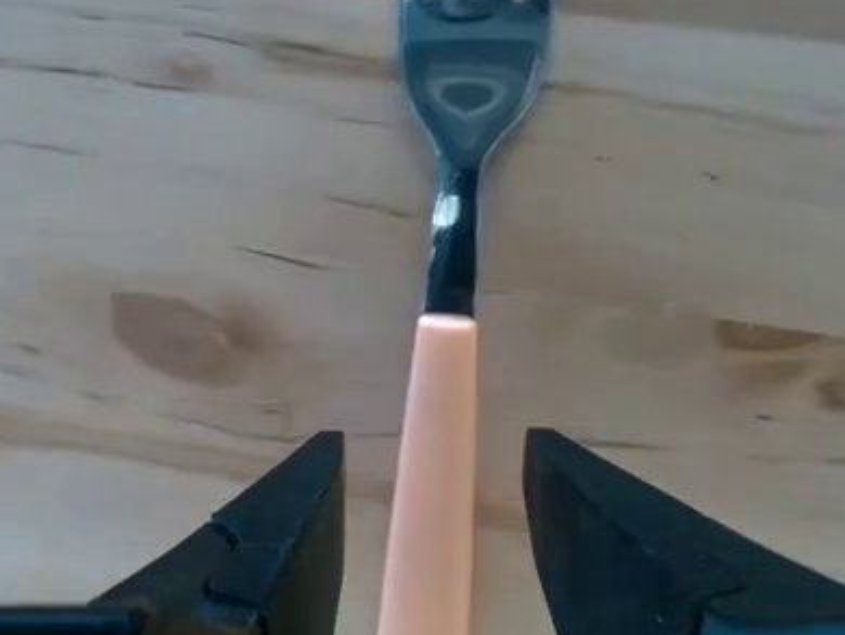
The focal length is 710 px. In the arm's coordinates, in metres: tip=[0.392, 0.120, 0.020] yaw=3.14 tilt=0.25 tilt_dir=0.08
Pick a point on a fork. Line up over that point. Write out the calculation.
Fork: at (434, 445)
Where the gripper would land: (463, 391)
Gap right in the image ≈ -0.004 m
Gap up in the image ≈ -0.012 m
Image right, in the arm's axes = (cos(yaw), sin(yaw)) = (cos(3.14), sin(3.14)) = (-1.000, 0.002)
Image up, in the arm's axes = (-sin(yaw), cos(yaw)) = (-0.002, -1.000)
Move = gap right × image right + gap up × image up = -0.004 × (-1.000, 0.002) + (-0.012) × (-0.002, -1.000) = (0.004, 0.012) m
Target = tip + move = (0.392, 0.120) + (0.004, 0.012) = (0.396, 0.132) m
Distance to move = √(0.004² + 0.012²) = 0.013 m
Lined up to begin with (within 0.02 m)? 0.013 < 0.02, so yes
